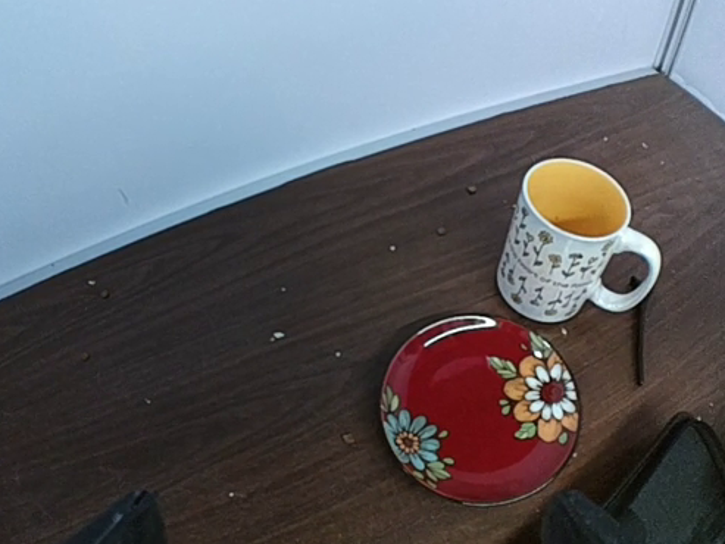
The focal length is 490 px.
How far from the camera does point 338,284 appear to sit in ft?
1.486

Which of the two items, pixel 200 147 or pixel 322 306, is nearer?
pixel 322 306

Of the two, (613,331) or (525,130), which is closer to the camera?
(613,331)

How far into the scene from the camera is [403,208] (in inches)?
20.06

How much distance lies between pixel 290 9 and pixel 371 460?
0.402 m

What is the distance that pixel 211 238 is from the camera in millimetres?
491

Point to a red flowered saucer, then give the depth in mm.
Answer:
[480,406], 371 mm

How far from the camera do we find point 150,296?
45.0cm

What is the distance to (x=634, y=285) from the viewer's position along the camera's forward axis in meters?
0.439

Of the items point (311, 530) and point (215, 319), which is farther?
point (215, 319)

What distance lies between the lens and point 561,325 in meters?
0.420

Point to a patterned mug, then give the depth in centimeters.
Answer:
(568, 241), 33.1 centimeters

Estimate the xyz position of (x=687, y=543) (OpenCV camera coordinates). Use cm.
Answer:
(25.0, 20.7, 28.4)

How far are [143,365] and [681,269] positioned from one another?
541mm

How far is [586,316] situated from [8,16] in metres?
0.570

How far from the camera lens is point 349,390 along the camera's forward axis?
1.281ft

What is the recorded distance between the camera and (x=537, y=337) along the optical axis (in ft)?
1.283

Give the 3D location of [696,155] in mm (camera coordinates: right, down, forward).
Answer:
(461, -160, 564)

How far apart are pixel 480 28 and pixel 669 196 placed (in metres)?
0.304
